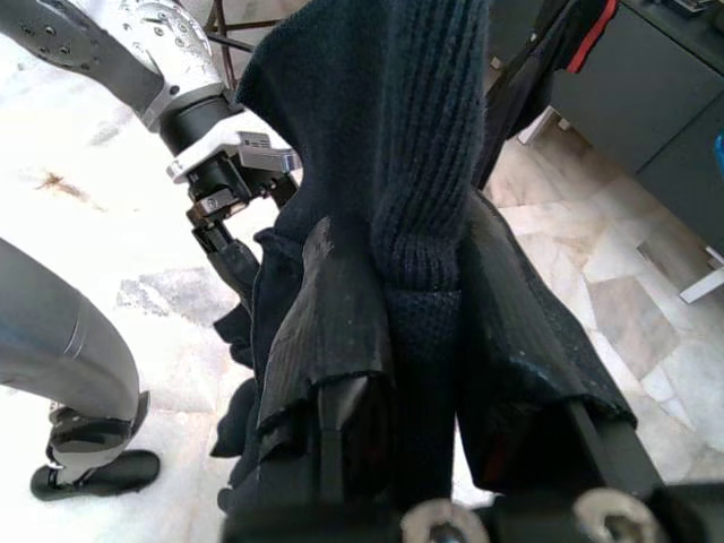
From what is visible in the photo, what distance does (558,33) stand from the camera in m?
0.681

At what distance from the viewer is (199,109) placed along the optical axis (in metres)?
0.289

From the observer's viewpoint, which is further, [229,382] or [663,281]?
[663,281]

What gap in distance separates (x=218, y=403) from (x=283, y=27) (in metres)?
0.926

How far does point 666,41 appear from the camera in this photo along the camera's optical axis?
3.533 ft

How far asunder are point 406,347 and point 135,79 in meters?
0.292

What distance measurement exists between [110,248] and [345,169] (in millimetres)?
1101

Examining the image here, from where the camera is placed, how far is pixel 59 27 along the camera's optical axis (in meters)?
0.258

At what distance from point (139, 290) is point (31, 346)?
69.6cm

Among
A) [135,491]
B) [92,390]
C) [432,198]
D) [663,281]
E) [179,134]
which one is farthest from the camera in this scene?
[663,281]

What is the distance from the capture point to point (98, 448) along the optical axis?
0.491 metres

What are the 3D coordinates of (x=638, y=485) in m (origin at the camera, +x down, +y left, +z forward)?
(0.033, -0.041, 0.068)

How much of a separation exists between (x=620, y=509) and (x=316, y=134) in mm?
84

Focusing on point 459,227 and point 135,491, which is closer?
point 459,227

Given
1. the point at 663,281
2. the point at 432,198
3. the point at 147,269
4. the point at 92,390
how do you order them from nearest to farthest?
the point at 432,198, the point at 92,390, the point at 147,269, the point at 663,281

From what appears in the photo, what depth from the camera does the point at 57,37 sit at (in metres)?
0.262

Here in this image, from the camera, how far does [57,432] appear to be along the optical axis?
1.537 ft

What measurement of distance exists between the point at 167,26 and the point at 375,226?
0.935 feet

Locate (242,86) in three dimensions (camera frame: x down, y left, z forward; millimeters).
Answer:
(-40, 27, 103)

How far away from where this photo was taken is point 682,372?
1182 millimetres

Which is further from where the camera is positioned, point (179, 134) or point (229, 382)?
point (229, 382)

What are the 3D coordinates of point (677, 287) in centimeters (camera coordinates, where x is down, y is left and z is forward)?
(6.5, -93.1, 135.7)

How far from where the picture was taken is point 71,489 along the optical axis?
0.775 meters
